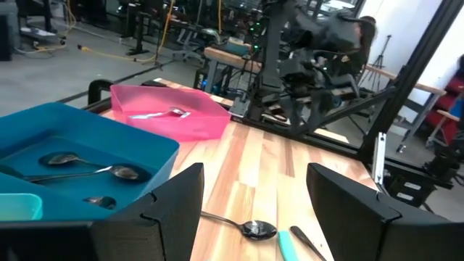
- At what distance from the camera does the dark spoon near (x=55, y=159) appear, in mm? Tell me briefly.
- Roughly 378 millimeters.
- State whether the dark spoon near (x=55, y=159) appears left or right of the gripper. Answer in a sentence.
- Pretty sure it's left.
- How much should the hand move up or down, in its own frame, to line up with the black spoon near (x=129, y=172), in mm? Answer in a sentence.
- You'd move 140 millimeters down.
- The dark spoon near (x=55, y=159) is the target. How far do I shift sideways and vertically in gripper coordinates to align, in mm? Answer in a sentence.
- The gripper should go 302 millimeters left and 114 millimeters down.
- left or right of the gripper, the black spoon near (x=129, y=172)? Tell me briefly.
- Confirmed: left.
